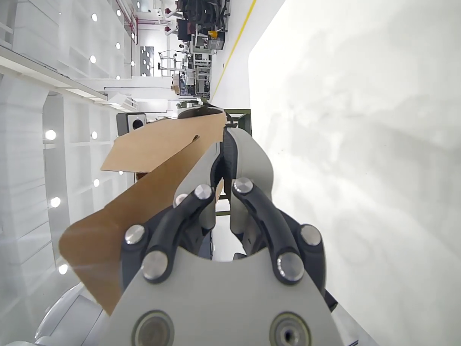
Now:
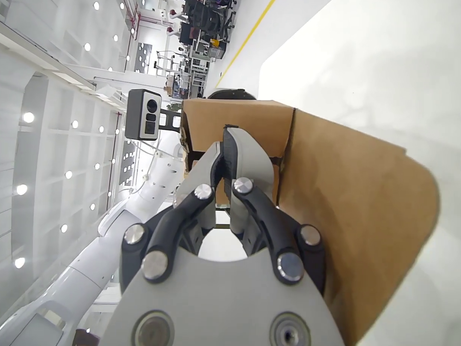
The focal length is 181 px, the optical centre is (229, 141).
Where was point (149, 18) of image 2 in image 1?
[146, 20]
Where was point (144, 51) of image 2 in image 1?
[147, 54]
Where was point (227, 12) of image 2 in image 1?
[221, 0]
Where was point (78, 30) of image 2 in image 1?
[82, 45]
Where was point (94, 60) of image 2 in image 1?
[101, 71]
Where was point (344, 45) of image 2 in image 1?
[307, 30]
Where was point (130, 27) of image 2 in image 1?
[130, 33]
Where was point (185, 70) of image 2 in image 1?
[189, 67]
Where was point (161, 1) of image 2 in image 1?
[156, 1]
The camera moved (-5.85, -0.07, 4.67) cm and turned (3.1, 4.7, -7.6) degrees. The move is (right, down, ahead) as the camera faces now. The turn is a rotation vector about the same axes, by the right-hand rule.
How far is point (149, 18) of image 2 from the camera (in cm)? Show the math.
Same point in image 1: (146, 20)
Lens distortion: too large to triangulate
Depth by eye ≈ 608.3 cm
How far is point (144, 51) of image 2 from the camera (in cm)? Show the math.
Same point in image 1: (147, 54)
Lens distortion: small
With the camera's turn undone = (147, 54) rotated by (-3.1, -4.7, 7.6) degrees = (143, 52)
Disparity in x = 143 − 144 = -1 px, too small to triangulate
Depth by eye ≈ 600.4 cm
